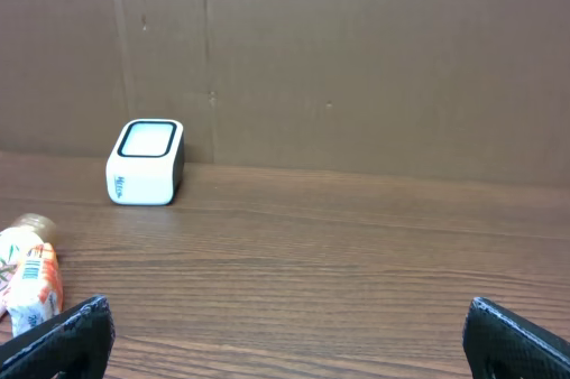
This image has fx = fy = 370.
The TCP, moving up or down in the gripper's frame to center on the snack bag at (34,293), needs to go 12.3 centimetres down.
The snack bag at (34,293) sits 27.5 centimetres from the gripper's fingertips.
